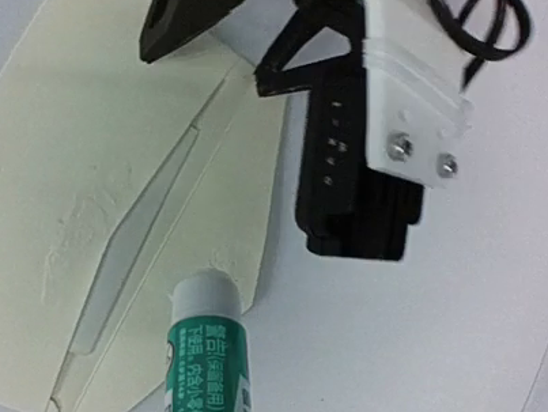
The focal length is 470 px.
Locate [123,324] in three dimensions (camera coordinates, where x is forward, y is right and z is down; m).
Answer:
(0.229, -0.078, 0.062)

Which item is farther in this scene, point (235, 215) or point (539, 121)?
point (539, 121)

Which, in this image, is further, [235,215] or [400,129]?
[235,215]

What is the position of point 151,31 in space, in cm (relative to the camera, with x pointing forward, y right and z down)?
(18.1, -5.0, -7.3)

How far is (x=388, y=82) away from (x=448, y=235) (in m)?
0.26

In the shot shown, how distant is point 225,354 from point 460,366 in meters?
0.39

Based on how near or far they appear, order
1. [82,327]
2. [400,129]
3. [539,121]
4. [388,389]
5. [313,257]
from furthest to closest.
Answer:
[539,121] → [388,389] → [313,257] → [82,327] → [400,129]

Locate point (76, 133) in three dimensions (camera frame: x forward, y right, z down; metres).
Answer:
(0.197, -0.089, -0.033)

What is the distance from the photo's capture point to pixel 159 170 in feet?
0.73

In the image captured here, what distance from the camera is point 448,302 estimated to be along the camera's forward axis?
37.3 cm

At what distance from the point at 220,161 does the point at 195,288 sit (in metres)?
0.13

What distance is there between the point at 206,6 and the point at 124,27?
0.07 metres

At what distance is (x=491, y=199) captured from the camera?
374 millimetres

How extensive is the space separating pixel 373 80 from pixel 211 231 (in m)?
0.15

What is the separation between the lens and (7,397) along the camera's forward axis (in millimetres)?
204

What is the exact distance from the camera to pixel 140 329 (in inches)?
9.24

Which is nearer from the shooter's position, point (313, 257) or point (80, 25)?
point (80, 25)

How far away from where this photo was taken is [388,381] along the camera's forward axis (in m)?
0.36

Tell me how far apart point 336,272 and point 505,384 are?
0.35m

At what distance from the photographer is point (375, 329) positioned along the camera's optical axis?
0.33 meters

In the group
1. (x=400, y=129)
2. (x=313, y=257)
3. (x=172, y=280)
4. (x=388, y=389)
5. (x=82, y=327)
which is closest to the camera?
(x=400, y=129)

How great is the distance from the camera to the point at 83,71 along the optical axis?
19.3cm

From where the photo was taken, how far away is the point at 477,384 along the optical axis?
1.464ft
